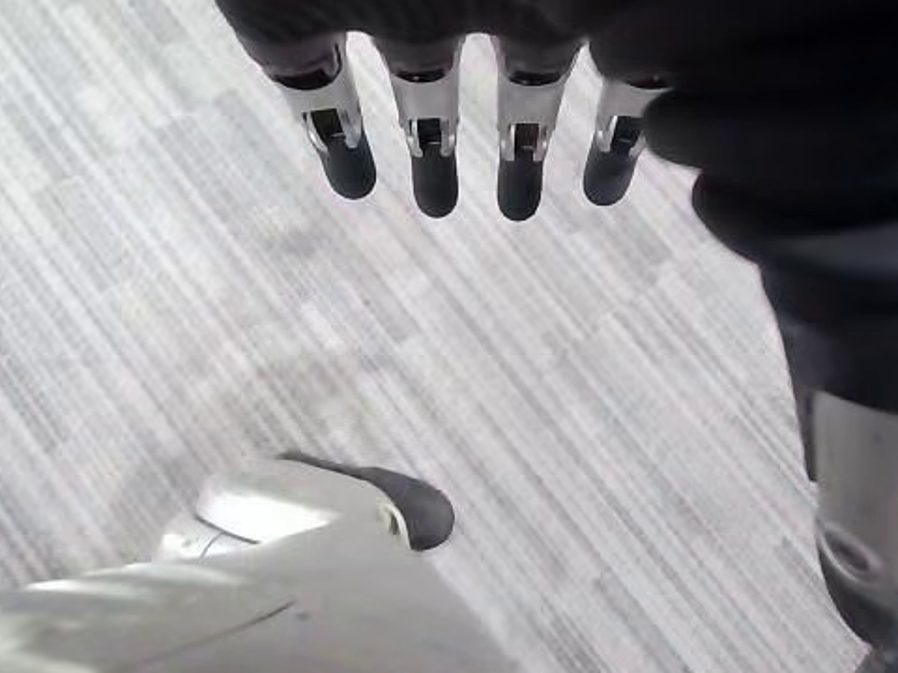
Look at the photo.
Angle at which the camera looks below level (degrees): 76 deg
